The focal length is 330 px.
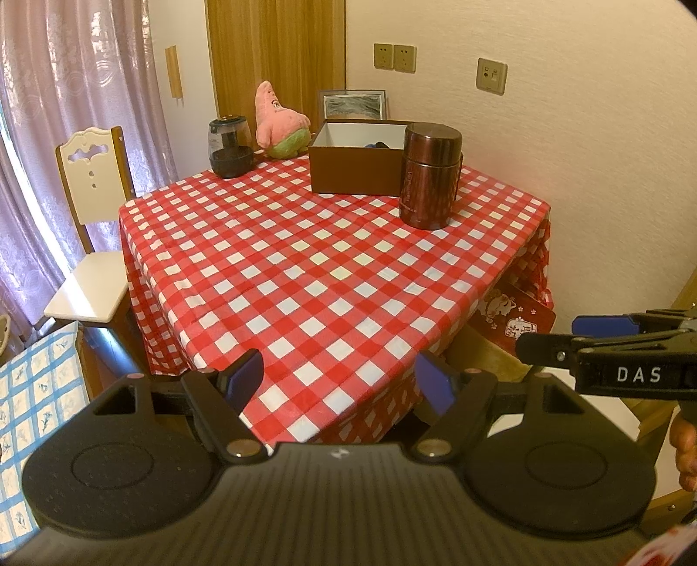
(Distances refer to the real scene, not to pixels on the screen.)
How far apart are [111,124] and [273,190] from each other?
3.882ft

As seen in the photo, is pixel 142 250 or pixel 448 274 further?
pixel 142 250

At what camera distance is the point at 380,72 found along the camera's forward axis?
931 mm

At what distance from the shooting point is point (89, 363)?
0.779 metres

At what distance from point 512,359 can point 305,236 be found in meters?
0.548

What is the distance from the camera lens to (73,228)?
1.211 m

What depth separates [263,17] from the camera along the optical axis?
2.347 feet

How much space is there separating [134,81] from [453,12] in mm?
1444

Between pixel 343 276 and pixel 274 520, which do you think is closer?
pixel 274 520

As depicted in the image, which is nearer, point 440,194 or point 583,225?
point 440,194

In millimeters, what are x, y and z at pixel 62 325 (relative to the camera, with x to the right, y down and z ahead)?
(-1066, 191, 902)

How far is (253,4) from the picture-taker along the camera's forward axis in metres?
0.668

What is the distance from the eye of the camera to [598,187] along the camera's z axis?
0.595 meters

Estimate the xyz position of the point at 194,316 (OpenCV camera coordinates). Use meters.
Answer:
(-0.221, 0.061, 0.459)

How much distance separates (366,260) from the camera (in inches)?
22.23

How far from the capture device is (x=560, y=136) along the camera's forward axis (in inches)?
24.24

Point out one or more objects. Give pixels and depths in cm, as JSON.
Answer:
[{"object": "open brown box", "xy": [355, 163], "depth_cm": 68.2}, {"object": "dark grinder jar", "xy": [230, 147], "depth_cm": 79.6}, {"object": "brown metal canister", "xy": [429, 173], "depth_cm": 55.3}, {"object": "table", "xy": [304, 270], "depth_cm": 54.6}, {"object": "pink star-shaped plush toy", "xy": [279, 122], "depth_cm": 83.6}, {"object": "white chair", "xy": [93, 209], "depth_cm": 103.2}]

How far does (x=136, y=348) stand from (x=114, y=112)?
1.133 metres
